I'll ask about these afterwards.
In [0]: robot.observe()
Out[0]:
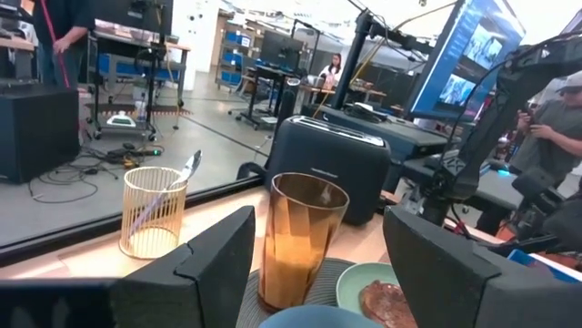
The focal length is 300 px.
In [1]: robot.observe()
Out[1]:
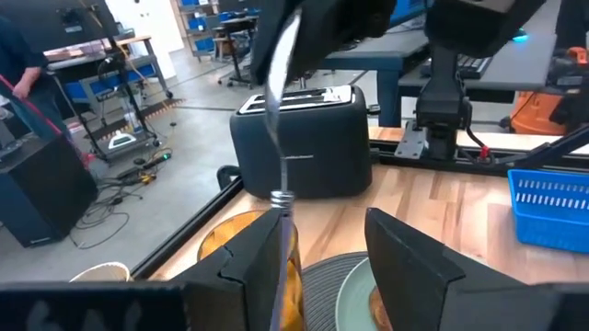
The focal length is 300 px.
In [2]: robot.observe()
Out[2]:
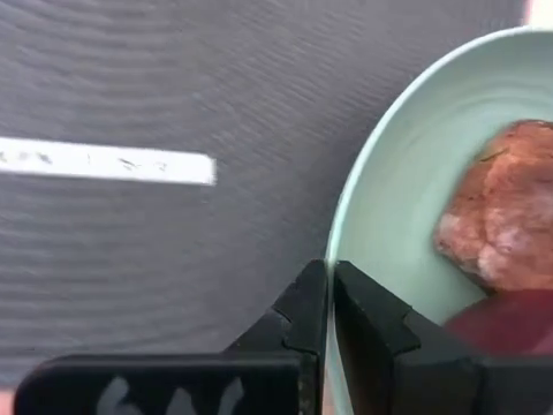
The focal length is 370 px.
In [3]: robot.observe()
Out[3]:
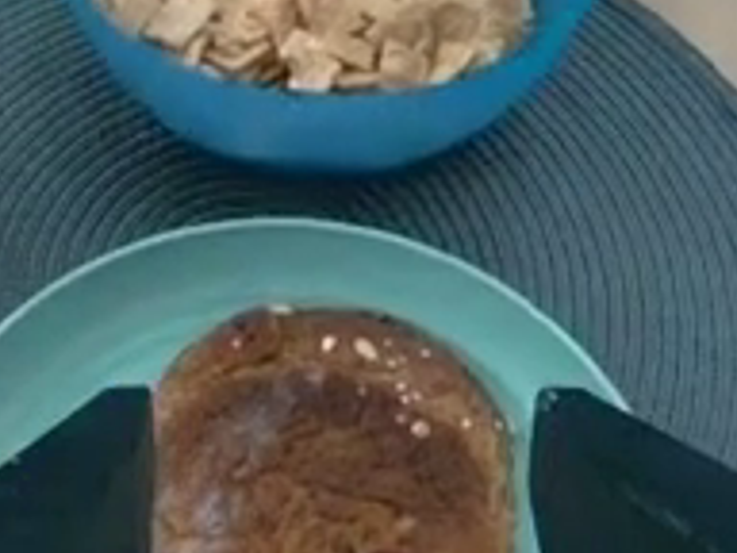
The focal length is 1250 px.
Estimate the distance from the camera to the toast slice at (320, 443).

33 cm

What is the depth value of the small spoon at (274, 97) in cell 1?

12 cm

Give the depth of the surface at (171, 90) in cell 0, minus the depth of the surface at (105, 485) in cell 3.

510 cm

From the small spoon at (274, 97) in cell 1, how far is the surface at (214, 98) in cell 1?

460 cm

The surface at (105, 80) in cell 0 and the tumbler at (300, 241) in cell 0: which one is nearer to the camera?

the tumbler at (300, 241) in cell 0

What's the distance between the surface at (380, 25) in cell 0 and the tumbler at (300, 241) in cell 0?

112 cm

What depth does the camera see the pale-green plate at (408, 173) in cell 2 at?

13 cm

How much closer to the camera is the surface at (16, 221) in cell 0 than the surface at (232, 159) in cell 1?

112 cm

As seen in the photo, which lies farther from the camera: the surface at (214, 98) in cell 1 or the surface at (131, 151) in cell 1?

the surface at (214, 98) in cell 1

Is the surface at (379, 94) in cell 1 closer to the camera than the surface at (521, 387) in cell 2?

no

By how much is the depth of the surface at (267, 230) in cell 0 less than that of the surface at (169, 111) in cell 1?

390 cm

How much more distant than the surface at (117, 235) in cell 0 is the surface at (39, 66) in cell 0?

203 cm

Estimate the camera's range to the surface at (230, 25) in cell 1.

430 cm

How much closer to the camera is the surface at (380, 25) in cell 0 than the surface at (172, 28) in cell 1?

395 cm

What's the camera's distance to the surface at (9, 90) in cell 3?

41 cm

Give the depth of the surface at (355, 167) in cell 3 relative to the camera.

37 cm

